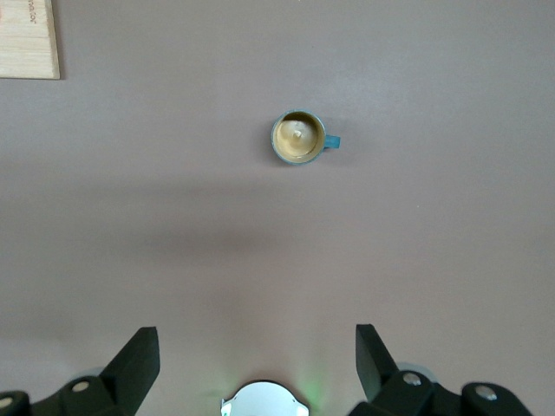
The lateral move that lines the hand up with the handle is 10.3 centimeters right.
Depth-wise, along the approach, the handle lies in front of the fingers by 41.5 centimeters.
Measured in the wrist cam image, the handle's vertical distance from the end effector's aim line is 12.5 centimeters up.
